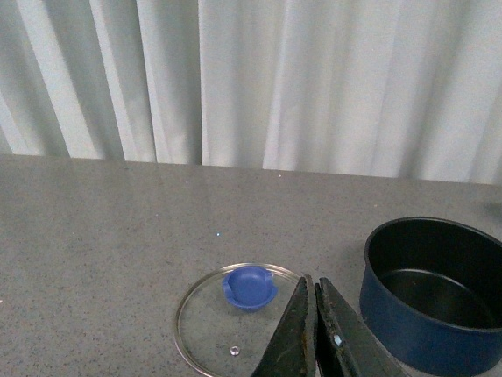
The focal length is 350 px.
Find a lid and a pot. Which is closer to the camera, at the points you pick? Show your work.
Lid: at (222, 339), depth ≈ 37.2 cm
Pot: at (448, 295), depth ≈ 43.0 cm
Compare the depths: 37.2 < 43.0
Closer: lid
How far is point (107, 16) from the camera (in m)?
0.57
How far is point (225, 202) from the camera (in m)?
0.62
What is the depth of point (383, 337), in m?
0.36
